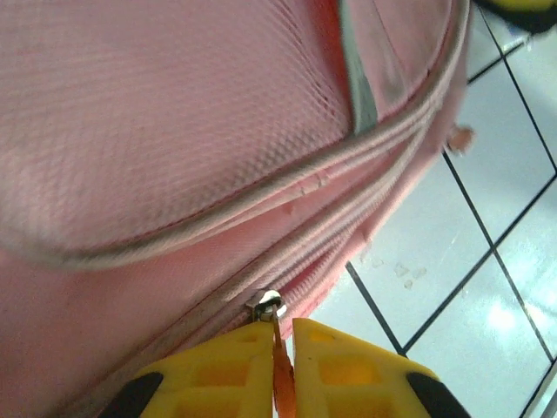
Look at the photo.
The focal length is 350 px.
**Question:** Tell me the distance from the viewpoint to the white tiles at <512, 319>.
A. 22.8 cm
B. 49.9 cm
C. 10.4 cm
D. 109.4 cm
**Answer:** A.

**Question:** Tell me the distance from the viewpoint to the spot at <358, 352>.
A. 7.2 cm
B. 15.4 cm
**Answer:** A.

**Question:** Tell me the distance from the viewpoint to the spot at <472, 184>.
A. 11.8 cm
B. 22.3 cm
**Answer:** B.

